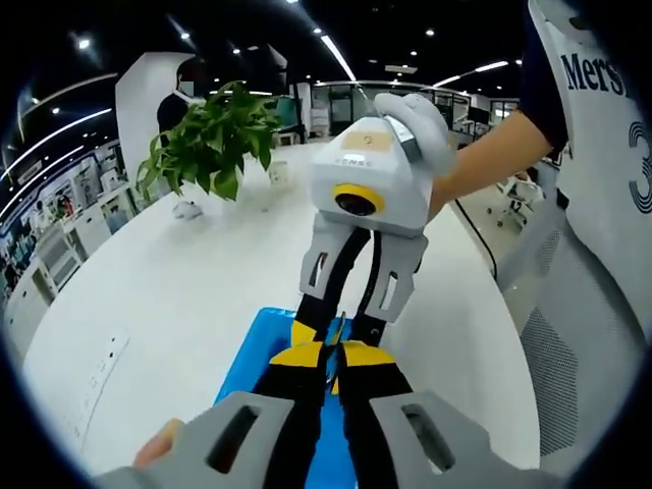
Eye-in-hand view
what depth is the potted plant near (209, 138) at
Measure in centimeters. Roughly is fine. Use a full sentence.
Measured from the camera, the potted plant near (209, 138) is 34 cm away.

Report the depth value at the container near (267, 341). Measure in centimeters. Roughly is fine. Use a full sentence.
The distance between the lens and the container near (267, 341) is 21 cm.

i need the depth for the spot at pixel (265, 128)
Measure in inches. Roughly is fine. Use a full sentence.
Seen from the camera, the spot at pixel (265, 128) lies at a depth of 17 in.

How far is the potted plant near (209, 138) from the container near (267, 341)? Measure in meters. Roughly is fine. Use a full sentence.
The direct distance between the potted plant near (209, 138) and the container near (267, 341) works out to 0.39 m.

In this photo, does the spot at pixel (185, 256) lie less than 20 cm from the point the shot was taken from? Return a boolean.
False

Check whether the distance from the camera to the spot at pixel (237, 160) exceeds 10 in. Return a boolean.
True

